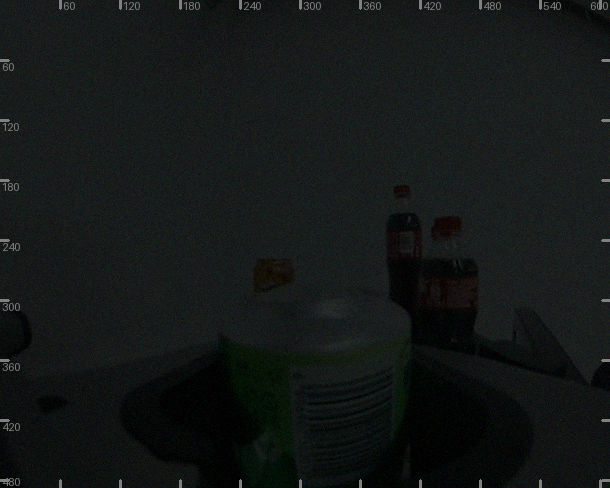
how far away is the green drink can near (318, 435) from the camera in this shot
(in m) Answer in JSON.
{"estimate_m": 0.065}
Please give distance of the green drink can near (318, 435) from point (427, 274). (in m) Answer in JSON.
{"estimate_m": 0.180}
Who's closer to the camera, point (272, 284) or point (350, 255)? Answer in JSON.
{"estimate": "point (272, 284)"}
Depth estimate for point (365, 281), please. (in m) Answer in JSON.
{"estimate_m": 0.708}
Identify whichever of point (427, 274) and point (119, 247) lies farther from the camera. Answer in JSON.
{"estimate": "point (119, 247)"}
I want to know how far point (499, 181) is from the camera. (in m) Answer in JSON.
{"estimate_m": 0.586}
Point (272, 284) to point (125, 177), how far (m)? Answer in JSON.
{"estimate_m": 0.745}
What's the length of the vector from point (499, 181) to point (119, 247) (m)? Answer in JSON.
{"estimate_m": 1.331}
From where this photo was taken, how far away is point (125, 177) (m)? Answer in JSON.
{"estimate_m": 0.657}
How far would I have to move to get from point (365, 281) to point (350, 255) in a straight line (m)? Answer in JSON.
{"estimate_m": 0.101}
